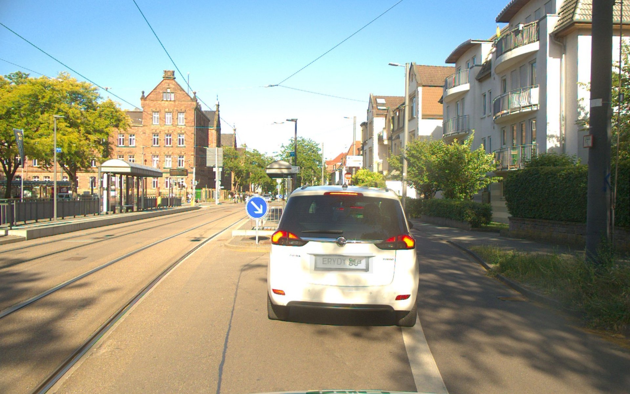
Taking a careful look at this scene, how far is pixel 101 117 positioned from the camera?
5723cm

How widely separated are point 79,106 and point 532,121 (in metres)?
43.9

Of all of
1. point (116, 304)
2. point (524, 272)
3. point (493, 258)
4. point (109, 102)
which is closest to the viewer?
point (116, 304)

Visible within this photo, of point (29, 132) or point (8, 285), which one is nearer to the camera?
point (8, 285)

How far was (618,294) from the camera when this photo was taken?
19.8 ft

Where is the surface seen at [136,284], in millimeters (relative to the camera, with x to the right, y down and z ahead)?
(-3164, 1485, 9146)

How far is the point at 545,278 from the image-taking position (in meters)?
9.23

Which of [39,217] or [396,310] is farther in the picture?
[39,217]

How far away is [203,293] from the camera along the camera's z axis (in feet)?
27.4

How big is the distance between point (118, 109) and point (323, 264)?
5593 centimetres

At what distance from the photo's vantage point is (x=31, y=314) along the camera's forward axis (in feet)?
22.3

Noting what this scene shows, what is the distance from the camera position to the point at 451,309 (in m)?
7.51

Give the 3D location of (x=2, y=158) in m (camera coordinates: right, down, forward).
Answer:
(-29.48, -3.14, 49.17)

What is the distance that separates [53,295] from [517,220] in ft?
50.7

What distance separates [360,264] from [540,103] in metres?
22.9

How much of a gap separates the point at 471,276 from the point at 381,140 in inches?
2158

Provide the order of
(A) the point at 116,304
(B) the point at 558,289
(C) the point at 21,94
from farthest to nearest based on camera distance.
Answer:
1. (C) the point at 21,94
2. (B) the point at 558,289
3. (A) the point at 116,304

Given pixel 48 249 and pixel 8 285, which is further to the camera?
pixel 48 249

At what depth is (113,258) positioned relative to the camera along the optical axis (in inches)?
499

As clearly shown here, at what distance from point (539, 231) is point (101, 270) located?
1324 cm

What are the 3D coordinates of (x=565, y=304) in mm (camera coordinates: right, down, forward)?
(3508, 1509, 7565)

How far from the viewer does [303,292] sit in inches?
228

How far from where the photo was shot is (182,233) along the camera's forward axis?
20.6 meters
